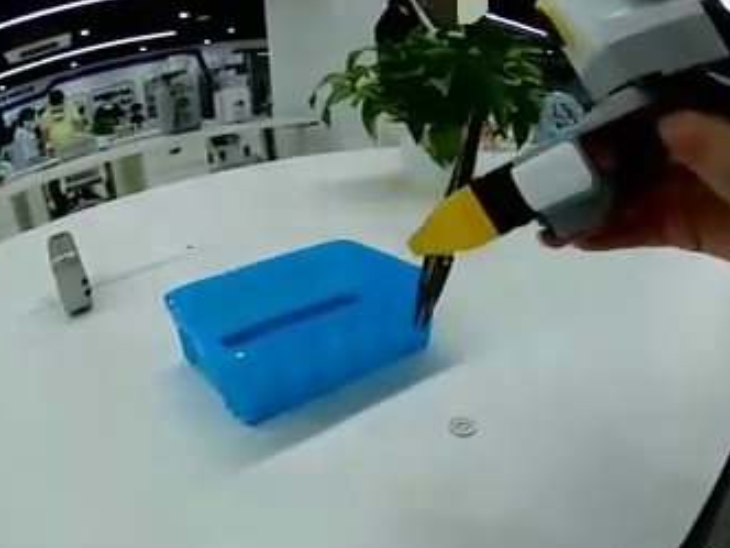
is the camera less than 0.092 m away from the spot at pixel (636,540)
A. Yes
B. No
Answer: B. No
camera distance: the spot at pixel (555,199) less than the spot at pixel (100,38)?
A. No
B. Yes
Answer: B. Yes
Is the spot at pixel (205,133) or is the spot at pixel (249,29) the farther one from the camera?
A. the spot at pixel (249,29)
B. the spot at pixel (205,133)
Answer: A. the spot at pixel (249,29)
